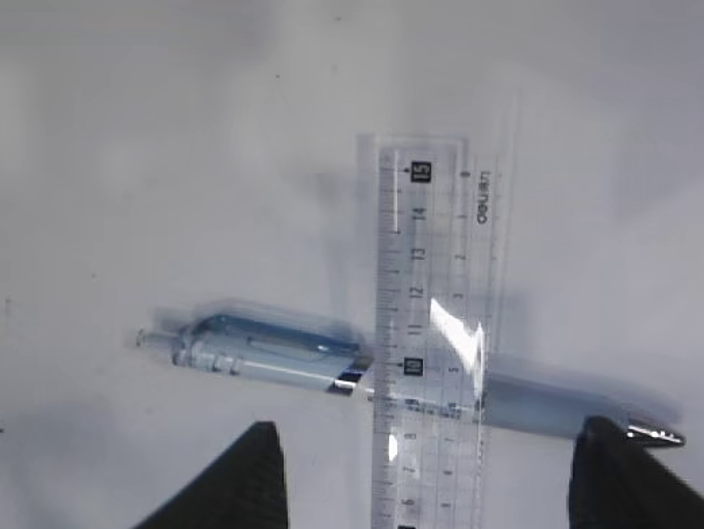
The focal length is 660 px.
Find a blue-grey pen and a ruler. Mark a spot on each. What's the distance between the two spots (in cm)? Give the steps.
Blue-grey pen: at (224, 344), depth ≈ 18.1 cm
Ruler: at (437, 192), depth ≈ 16.3 cm
Difference in the image plane ≈ 6.9 cm
Depth difference = 18.1 - 16.3 = 1.8 cm
Distance = √(difference in the image plane² + depth difference²) = √(6.9² + 1.8²) = 7.1 cm
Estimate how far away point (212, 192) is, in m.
0.181
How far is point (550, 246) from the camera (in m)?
0.177
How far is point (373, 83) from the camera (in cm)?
17.2
